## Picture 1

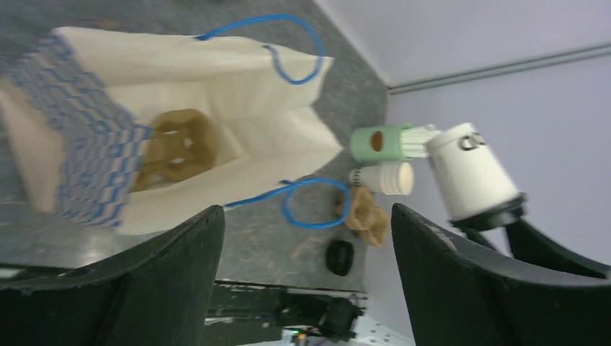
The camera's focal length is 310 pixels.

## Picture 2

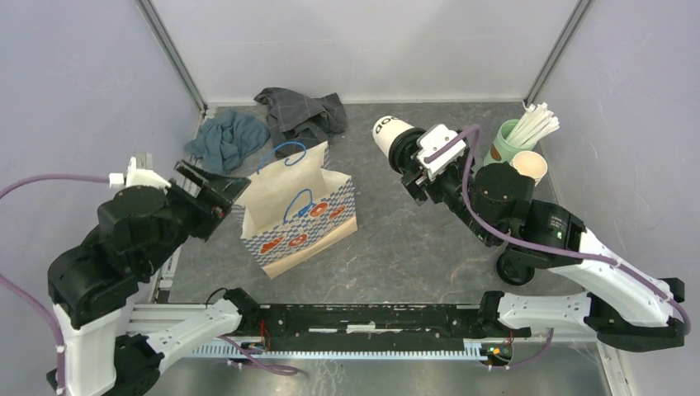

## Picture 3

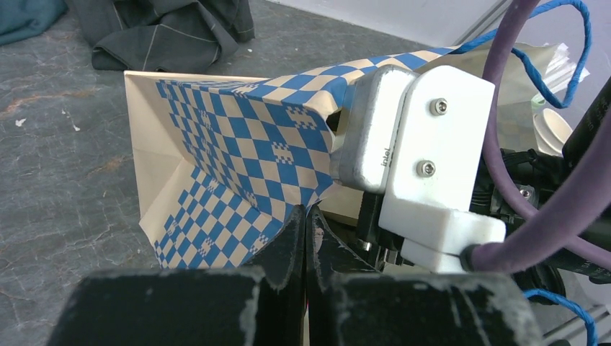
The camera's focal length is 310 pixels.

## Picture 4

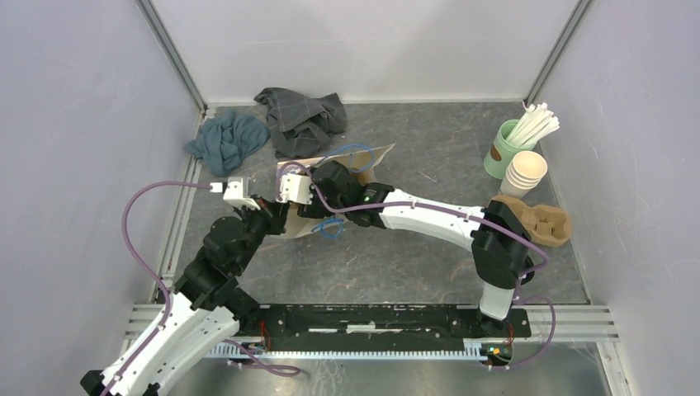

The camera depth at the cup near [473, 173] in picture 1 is 13.7 in.
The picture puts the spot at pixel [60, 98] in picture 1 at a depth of 9.8 in.
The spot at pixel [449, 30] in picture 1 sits 33.4 in from the camera.
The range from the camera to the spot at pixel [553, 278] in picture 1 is 2.5 in.
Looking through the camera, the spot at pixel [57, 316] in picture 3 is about 10.5 in away.
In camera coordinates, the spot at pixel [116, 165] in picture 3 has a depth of 13.6 in.
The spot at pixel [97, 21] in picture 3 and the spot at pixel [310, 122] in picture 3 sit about 15.8 in from each other.
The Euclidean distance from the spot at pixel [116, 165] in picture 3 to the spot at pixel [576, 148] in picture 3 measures 15.5 in.
